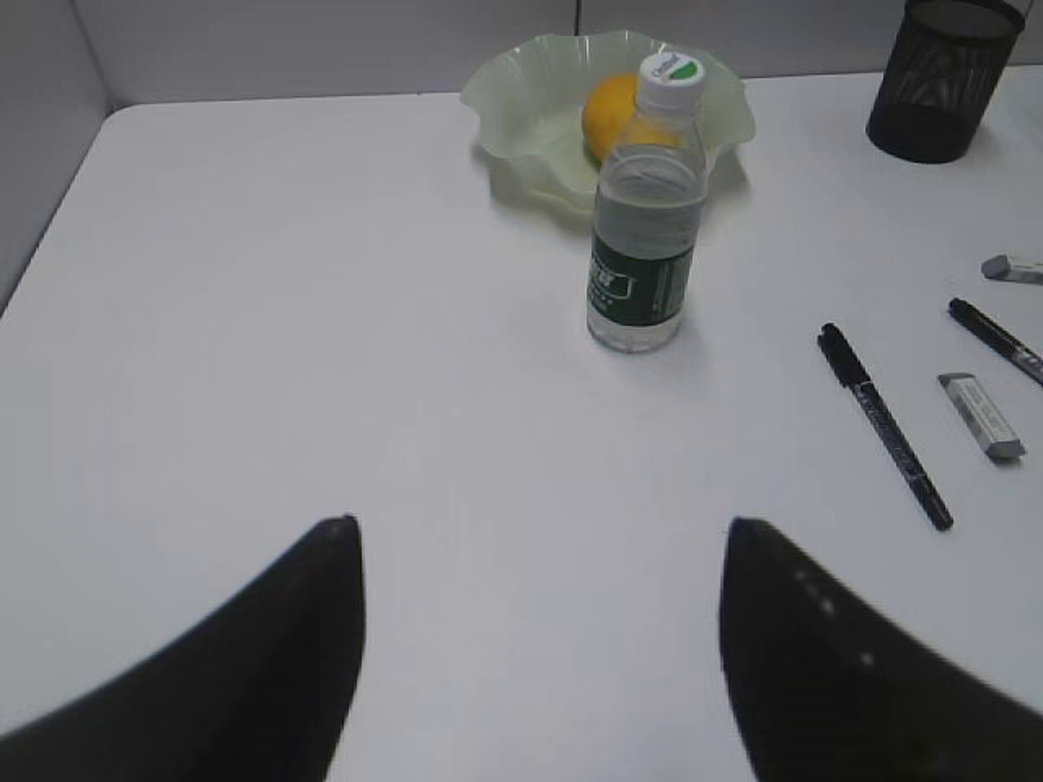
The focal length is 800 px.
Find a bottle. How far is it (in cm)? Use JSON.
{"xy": [649, 196], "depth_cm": 39.5}
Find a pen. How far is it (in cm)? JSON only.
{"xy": [853, 375], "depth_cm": 46.4}
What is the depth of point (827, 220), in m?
0.57
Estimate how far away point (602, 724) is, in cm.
33.6
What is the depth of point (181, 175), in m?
0.61
